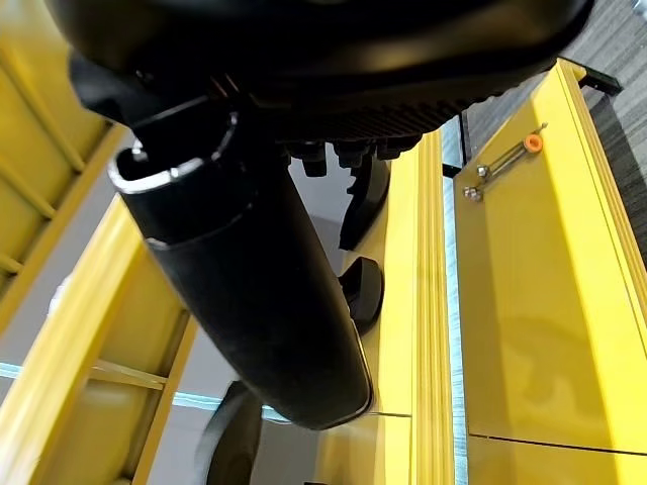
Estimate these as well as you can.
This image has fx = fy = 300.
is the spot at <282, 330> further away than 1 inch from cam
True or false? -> true
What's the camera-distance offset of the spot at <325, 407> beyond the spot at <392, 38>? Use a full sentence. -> The extra depth of the spot at <325, 407> over the spot at <392, 38> is 2.0 inches.
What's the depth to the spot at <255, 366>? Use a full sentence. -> From the viewpoint of this photo, the spot at <255, 366> is 3.2 inches away.
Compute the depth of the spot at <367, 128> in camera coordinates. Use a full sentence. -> From the viewpoint of this photo, the spot at <367, 128> is 2.6 inches away.
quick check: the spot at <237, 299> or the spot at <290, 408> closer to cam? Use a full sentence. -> Between the spot at <237, 299> and the spot at <290, 408>, the one closer to the camera is the spot at <237, 299>.
